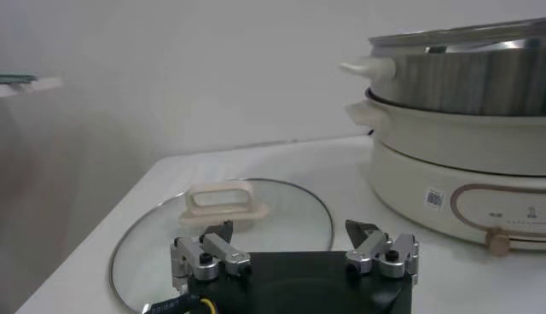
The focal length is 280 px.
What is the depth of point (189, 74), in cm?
61.1
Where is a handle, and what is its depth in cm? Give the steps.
Location: (374, 67)
Edge pixels: (340, 68), (395, 68)
Span in pixels = 395 - 340 = 55 px
Physical span ≈ 6.7 cm
Distance from the camera = focal length · physical span / span in pixels = 280 · 6.7 / 55 = 34.1 cm
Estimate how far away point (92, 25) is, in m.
0.567
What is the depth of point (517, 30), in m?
0.216
